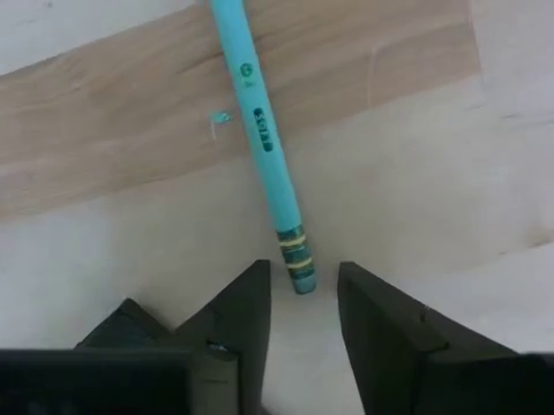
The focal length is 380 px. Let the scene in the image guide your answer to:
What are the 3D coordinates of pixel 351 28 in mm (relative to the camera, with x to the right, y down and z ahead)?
(17, -42, 87)

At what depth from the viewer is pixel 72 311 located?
10.6 cm

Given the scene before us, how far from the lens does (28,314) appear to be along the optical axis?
107mm

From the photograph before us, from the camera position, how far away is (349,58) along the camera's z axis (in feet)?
0.29

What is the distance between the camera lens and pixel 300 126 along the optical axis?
0.09 meters

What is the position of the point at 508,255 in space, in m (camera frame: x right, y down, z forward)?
(0.061, 0.013, 0.099)

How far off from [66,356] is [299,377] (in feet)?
0.28

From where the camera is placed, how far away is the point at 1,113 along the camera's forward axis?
0.09m

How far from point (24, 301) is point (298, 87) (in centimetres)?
9.7

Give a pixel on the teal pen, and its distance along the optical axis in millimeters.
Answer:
(259, 138), 91 millimeters

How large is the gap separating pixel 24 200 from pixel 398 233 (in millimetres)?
100

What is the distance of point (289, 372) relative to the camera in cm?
10.8

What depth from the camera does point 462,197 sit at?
3.76 inches

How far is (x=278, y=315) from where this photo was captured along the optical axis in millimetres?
104
